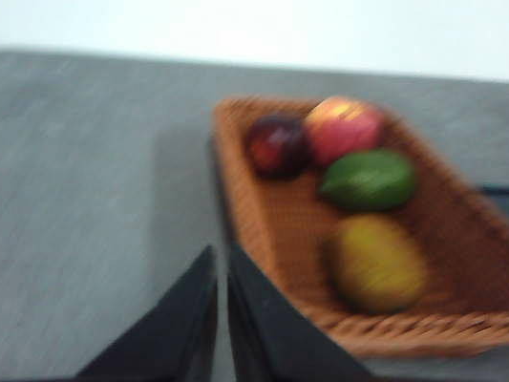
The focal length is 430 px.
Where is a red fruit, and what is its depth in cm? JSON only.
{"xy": [276, 142], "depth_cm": 38.5}
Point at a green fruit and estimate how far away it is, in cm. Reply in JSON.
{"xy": [373, 180], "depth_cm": 35.5}
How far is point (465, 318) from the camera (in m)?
0.223
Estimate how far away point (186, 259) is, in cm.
32.5
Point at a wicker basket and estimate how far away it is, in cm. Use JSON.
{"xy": [479, 303], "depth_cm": 29.3}
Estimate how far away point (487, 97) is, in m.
0.726
